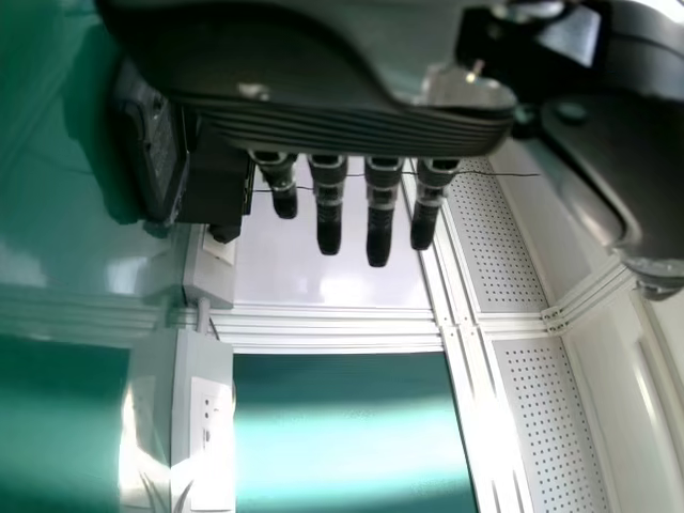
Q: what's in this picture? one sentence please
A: a dark robot hand with its fingers pointing down hangs in front of green and white panels, with white perforated panels off to the right.
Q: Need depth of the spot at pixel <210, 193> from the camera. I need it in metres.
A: Approx. 0.442 m.
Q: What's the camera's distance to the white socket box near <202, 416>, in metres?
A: Approx. 0.481 m.
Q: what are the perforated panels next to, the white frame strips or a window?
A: next to the white frame strips
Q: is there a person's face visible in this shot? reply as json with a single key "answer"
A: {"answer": "no"}
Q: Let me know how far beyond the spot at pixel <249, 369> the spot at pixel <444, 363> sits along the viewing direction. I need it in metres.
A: Approx. 0.095 m.
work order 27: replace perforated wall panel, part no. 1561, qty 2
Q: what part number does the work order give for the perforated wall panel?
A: the part number given is 1561.
